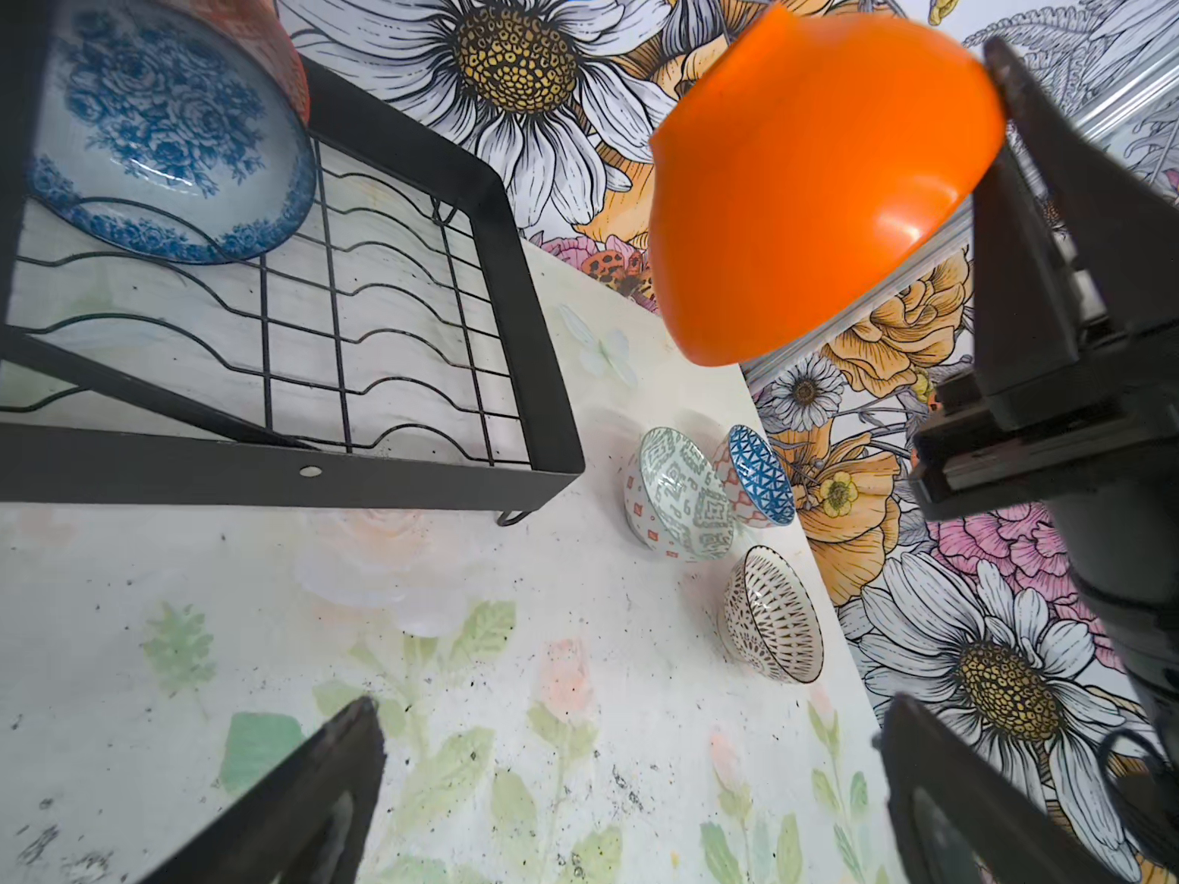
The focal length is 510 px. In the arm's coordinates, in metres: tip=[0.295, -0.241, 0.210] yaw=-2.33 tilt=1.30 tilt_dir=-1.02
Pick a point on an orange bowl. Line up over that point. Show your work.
Orange bowl: pixel (822, 149)
Spot straight below the gripper: (295, 836)
Error right in the image ≈ -0.007 m (measured in the arm's xy plane; from this camera angle, the point appears right of the landing spot)
Error up in the image ≈ 0.102 m
Image right, in the arm's axes = (cos(yaw), sin(yaw)) = (cos(-2.33), sin(-2.33)) = (-0.688, -0.725)
Image up, in the arm's axes = (-sin(yaw), cos(yaw)) = (0.725, -0.688)
Move = error right × image right + error up × image up = -0.007 × (-0.688, -0.725) + 0.102 × (0.725, -0.688) = (0.079, -0.065) m
New position = tip + move = (0.295, -0.241) + (0.079, -0.065) = (0.374, -0.306) m
Length of the move = √(0.079² + (-0.065)²) = 0.102 m
Lined up already (within 0.02 m)? 0.102 ≥ 0.02, so no
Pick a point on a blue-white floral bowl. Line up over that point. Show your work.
Blue-white floral bowl: pixel (175, 156)
Spot straight below the gripper: (295, 836)
Error right in the image ≈ -0.181 m
Error up in the image ≈ 0.265 m
Image right, in the arm's axes = (cos(yaw), sin(yaw)) = (cos(-2.33), sin(-2.33)) = (-0.688, -0.725)
Image up, in the arm's axes = (-sin(yaw), cos(yaw)) = (0.725, -0.688)
Move = error right × image right + error up × image up = -0.181 × (-0.688, -0.725) + 0.265 × (0.725, -0.688) = (0.317, -0.051) m
New position = tip + move = (0.295, -0.241) + (0.317, -0.051) = (0.612, -0.292) m
Length of the move = √(0.317² + (-0.051)²) = 0.321 m
Lined up already (within 0.02 m)? 0.321 ≥ 0.02, so no
